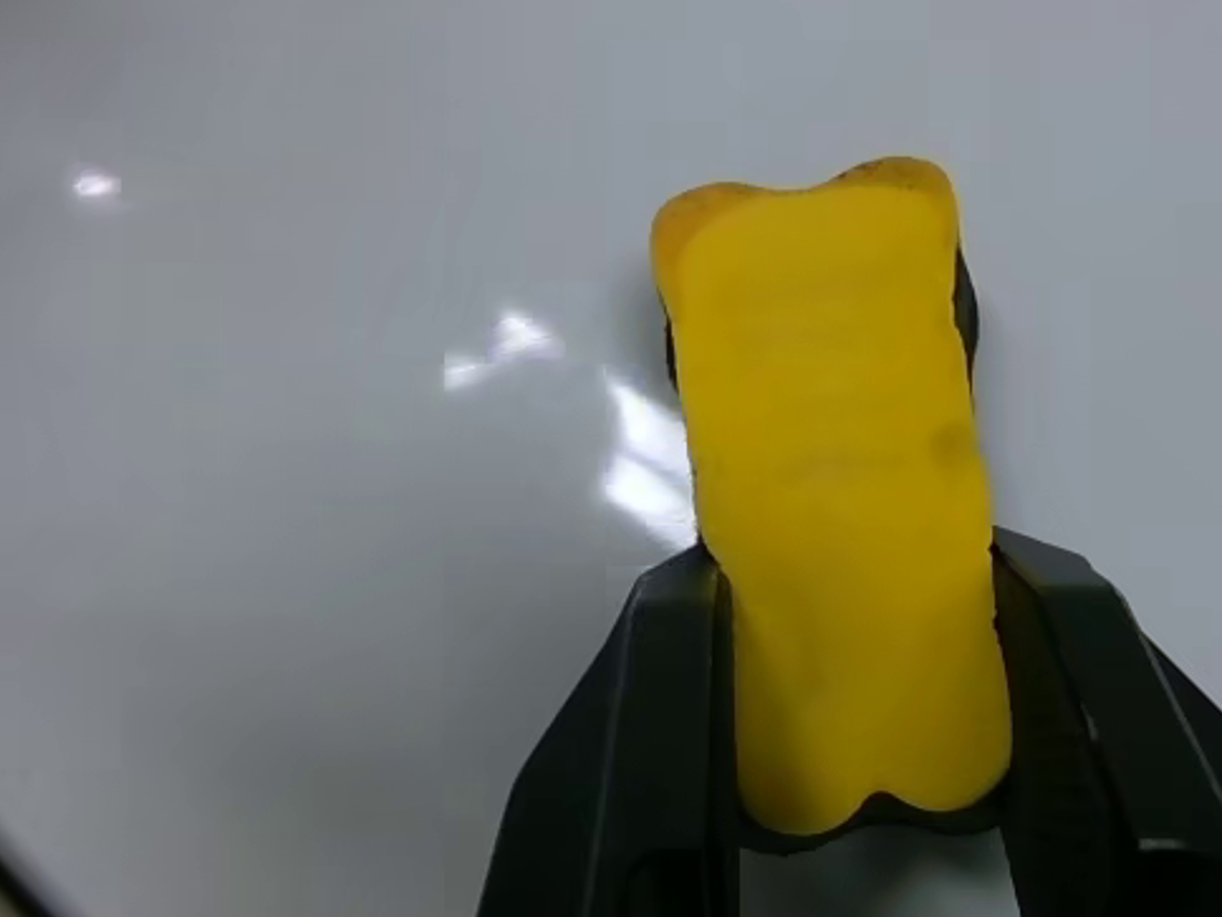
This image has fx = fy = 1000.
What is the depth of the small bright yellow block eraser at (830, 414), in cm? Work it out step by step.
Actual size ≈ 6.2 cm
Edges: (798, 193), (887, 793)
Apparent size = √((887 - 798)² + (793 - 193)²) = 607 px
Distance = focal length × actual size / apparent size = 1000 × 6.2 / 607 = 10.2 cm
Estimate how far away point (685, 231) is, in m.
0.109
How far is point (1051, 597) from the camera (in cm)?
8.2
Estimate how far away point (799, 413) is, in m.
0.097
